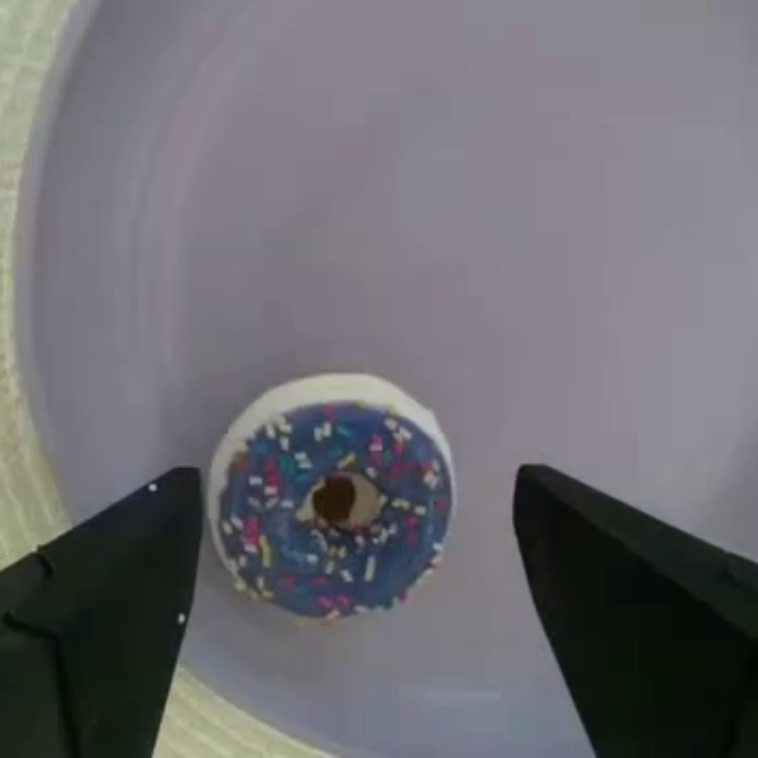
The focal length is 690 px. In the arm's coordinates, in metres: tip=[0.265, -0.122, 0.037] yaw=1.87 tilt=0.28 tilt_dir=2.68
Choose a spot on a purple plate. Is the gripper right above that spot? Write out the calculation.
Purple plate: at (577, 225)
Going straight down, the gripper lands at: (338, 472)
Error right in the picture ≈ 0.054 m
Error up in the picture ≈ 0.045 m
Picture right, in the arm's axes = (cos(yaw), sin(yaw)) = (cos(1.87), sin(1.87)) = (-0.295, 0.956)
Picture up, in the arm's axes = (-sin(yaw), cos(yaw)) = (-0.956, -0.295)
Move = error right × picture right + error up × picture up = 0.054 × (-0.295, 0.956) + 0.045 × (-0.956, -0.295) = (-0.059, 0.038) m
Goal = tip + move = (0.265, -0.122) + (-0.059, 0.038) = (0.206, -0.084) m
Distance to move = √((-0.059)² + 0.038²) = 0.070 m
Lined up (within 0.02 m)? 0.070 ≥ 0.02, so no
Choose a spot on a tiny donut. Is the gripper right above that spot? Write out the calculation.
Tiny donut: at (332, 496)
Going straight down, the gripper lands at: (338, 472)
Error right in the picture ≈ -0.001 m
Error up in the picture ≈ -0.006 m
Picture right, in the arm's axes = (cos(yaw), sin(yaw)) = (cos(1.87), sin(1.87)) = (-0.295, 0.956)
Picture up, in the arm's axes = (-sin(yaw), cos(yaw)) = (-0.956, -0.295)
Move = error right × picture right + error up × picture up = -0.001 × (-0.295, 0.956) + (-0.006) × (-0.956, -0.295) = (0.006, 0.001) m
Goal = tip + move = (0.265, -0.122) + (0.006, 0.001) = (0.271, -0.121) m
Distance to move = √(0.006² + 0.001²) = 0.006 m
Lined up (within 0.02 m)? 0.006 < 0.02, so yes
